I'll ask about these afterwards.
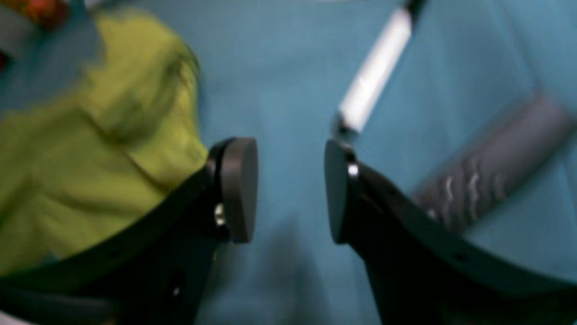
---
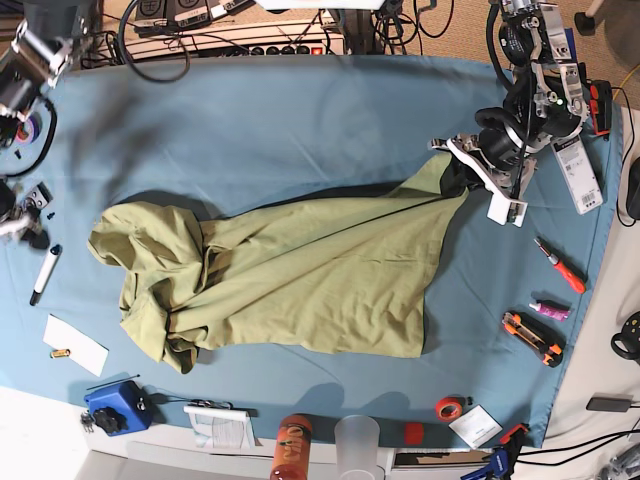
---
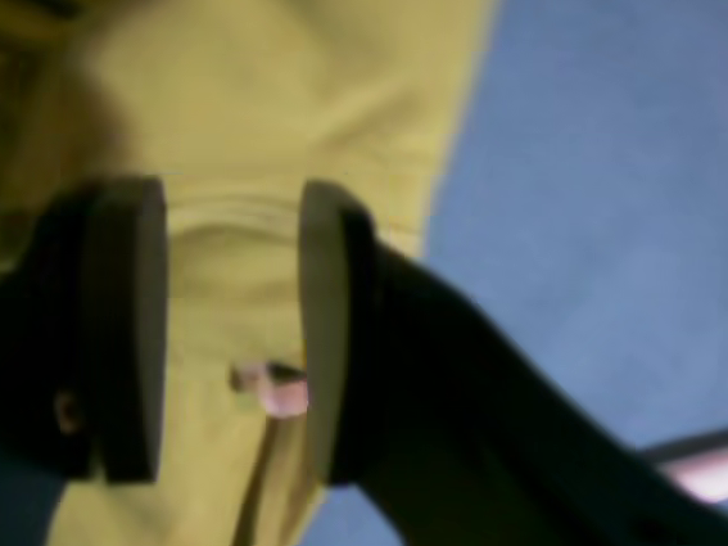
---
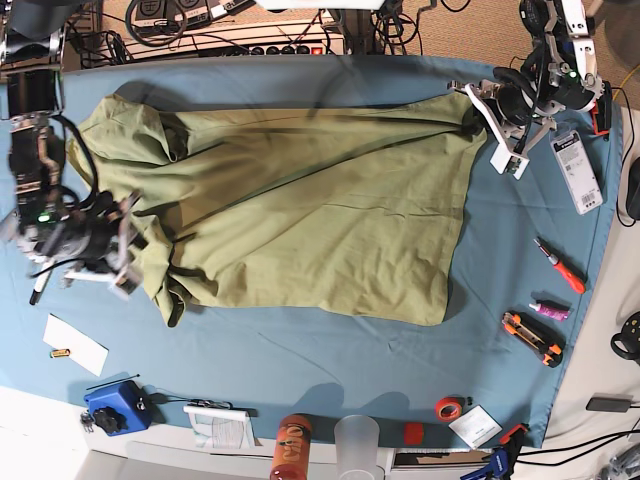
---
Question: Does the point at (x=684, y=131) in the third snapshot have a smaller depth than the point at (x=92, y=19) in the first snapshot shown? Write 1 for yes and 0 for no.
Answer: 1

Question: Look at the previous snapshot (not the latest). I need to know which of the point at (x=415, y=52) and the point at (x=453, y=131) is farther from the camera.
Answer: point at (x=453, y=131)

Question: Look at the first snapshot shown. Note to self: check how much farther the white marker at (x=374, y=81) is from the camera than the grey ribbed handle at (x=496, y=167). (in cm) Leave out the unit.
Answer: 3.1

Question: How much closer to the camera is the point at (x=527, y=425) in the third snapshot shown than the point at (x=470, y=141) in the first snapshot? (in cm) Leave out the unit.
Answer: 10.1

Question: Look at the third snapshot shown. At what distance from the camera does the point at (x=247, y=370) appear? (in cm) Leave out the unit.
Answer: 19.8

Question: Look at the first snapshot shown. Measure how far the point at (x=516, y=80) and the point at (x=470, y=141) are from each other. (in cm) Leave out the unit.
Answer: 5.3

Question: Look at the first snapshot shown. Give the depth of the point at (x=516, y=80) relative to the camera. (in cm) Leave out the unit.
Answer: 16.9

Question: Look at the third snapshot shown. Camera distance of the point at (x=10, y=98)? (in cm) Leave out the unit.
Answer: 15.6

